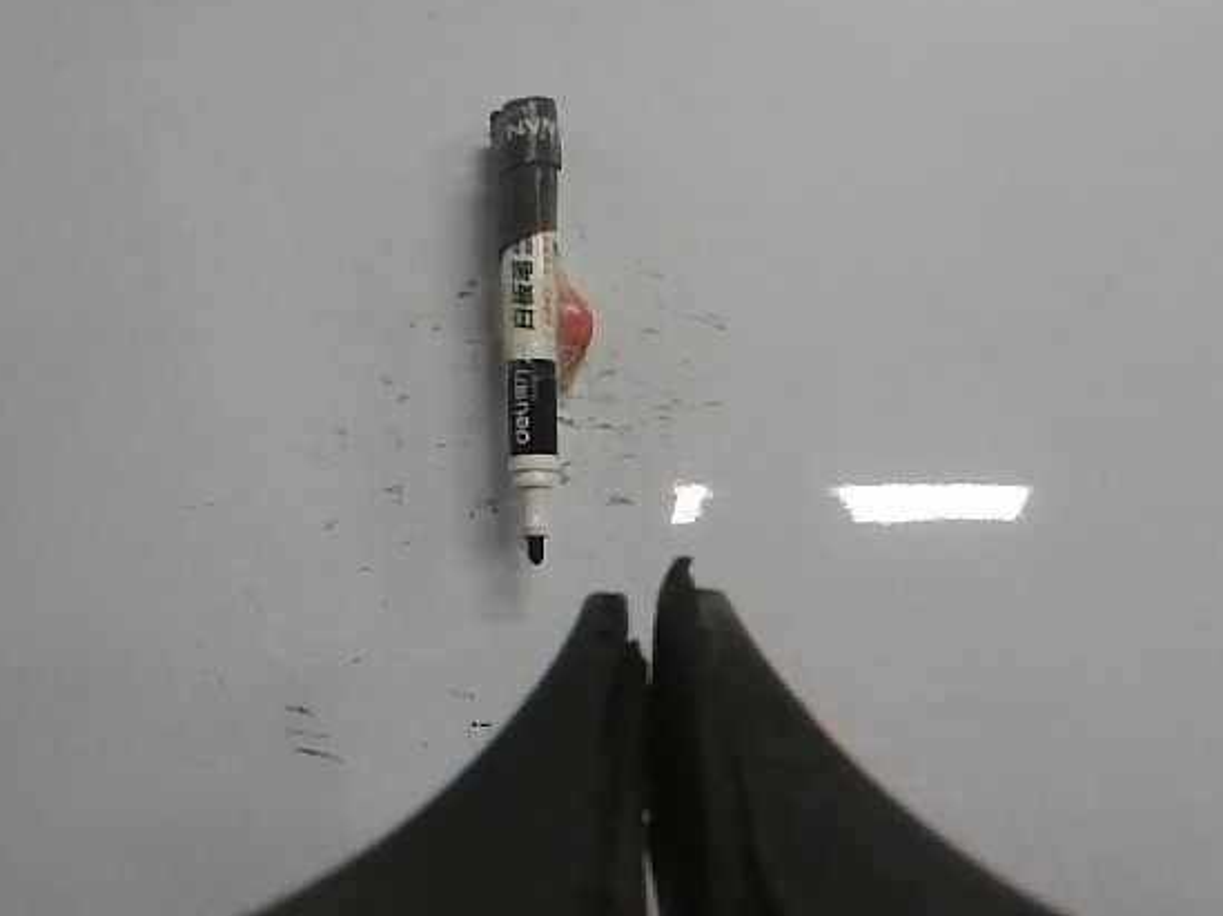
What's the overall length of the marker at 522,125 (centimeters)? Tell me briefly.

Tip to tip, the marker at 522,125 measures about 13.3 cm.

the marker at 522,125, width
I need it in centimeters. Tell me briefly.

The real width of the marker at 522,125 is roughly 1.6 cm.

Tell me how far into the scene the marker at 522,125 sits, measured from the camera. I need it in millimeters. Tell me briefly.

The marker at 522,125 is at a depth of 322 mm.

